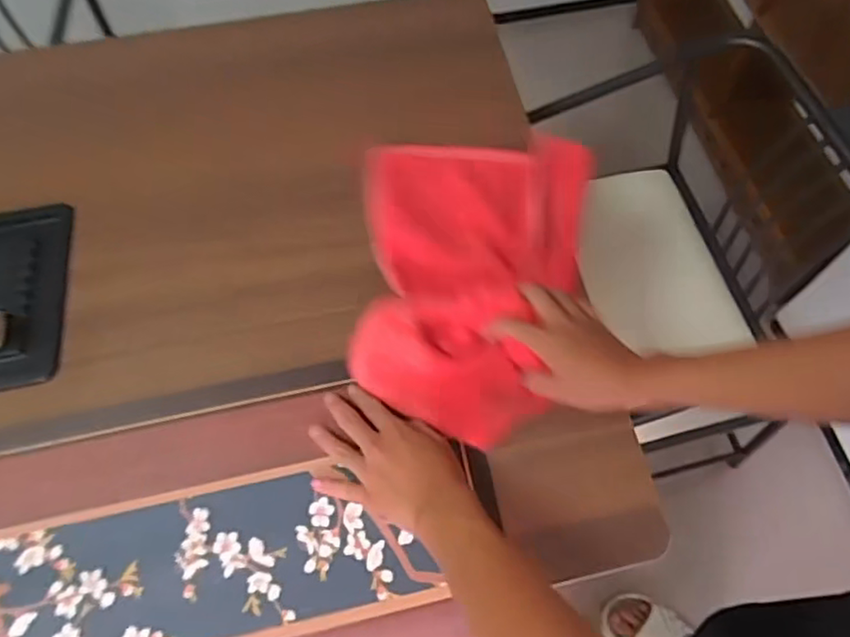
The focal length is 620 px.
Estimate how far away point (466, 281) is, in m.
0.63
